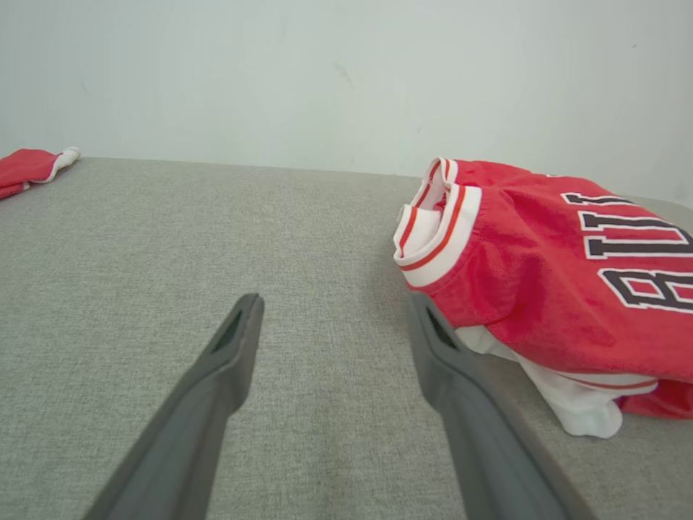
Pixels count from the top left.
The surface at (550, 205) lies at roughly 8.2 inches from the camera.
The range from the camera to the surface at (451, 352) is 3.2 inches.
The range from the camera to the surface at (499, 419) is 2.6 inches.
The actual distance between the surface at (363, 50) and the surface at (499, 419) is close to 25.1 inches.
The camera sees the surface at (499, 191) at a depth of 8.3 inches.
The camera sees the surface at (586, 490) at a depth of 6.7 inches.
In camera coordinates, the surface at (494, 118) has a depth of 27.6 inches.
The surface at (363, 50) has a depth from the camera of 22.8 inches.
